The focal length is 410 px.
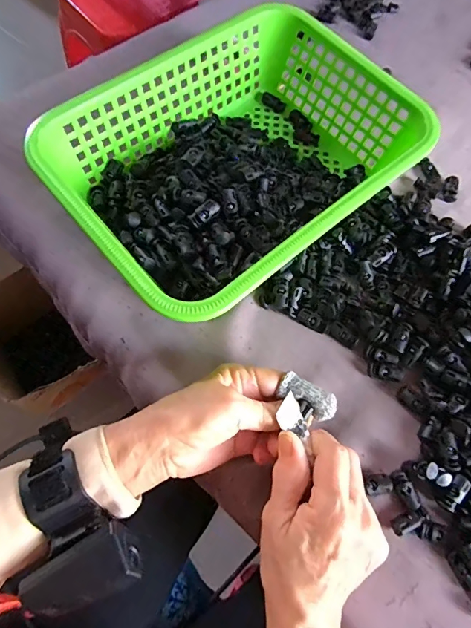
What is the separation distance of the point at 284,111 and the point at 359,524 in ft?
1.325

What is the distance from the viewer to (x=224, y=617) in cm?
40.6

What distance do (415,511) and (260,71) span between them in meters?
0.437

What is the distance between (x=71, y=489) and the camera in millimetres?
251

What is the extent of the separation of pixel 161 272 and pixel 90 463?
151mm

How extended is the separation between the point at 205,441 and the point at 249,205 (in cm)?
19.0

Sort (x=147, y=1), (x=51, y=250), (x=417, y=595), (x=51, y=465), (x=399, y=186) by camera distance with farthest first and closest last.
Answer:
1. (x=147, y=1)
2. (x=399, y=186)
3. (x=51, y=250)
4. (x=417, y=595)
5. (x=51, y=465)

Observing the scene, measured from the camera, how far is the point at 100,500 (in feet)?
0.845

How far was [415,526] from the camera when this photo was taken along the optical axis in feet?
0.984

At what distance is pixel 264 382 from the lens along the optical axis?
0.989 feet

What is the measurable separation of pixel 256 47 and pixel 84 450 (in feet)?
1.327

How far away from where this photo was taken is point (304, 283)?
36.8 cm

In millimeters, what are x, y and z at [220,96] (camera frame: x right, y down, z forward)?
(-16, -225, 426)

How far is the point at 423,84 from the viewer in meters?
0.477

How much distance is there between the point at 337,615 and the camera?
0.263 meters

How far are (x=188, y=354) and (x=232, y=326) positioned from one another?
0.147 feet

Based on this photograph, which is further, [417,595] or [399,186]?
[399,186]

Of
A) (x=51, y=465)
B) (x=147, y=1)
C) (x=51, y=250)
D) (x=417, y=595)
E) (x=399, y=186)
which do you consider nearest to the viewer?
(x=51, y=465)

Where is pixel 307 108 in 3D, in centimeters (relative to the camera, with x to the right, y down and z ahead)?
(7.7, -21.8, 43.9)

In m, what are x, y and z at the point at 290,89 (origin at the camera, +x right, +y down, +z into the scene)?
(0.059, -0.241, 0.443)

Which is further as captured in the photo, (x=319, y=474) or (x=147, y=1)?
(x=147, y=1)

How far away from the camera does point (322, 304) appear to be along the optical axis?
0.363 m

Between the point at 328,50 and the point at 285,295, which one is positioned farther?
the point at 328,50
